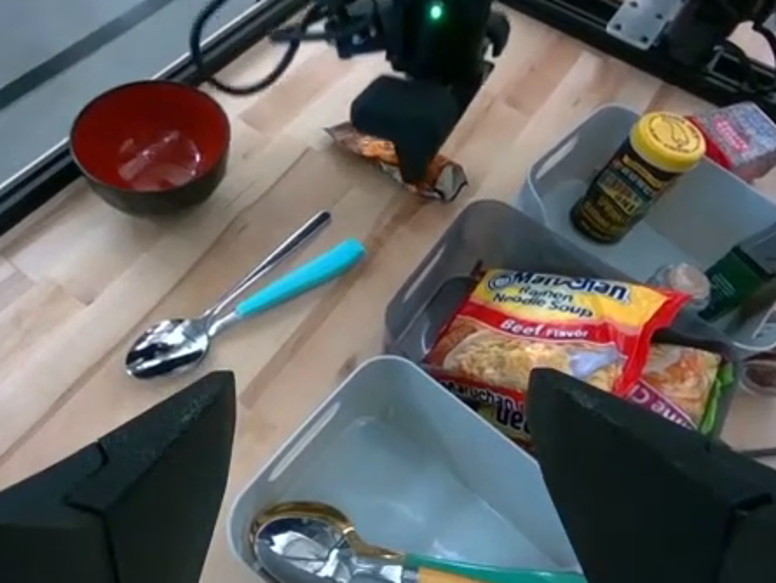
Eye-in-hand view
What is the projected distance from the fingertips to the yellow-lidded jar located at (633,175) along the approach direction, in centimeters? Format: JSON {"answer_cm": 32.4}
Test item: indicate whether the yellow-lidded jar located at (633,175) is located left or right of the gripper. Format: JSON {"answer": "right"}
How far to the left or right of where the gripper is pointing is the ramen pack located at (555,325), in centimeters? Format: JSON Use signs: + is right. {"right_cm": 12.6}
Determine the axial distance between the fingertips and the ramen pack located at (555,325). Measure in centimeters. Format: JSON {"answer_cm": 22.5}
